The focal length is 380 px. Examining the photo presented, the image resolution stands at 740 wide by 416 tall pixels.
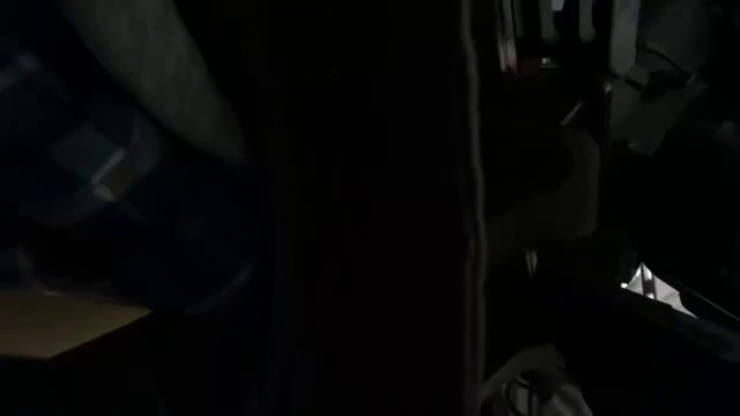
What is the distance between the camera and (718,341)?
61 mm

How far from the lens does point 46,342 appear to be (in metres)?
0.140

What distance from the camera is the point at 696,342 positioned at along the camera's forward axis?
6.1 centimetres

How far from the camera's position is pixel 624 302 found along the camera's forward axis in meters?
0.076
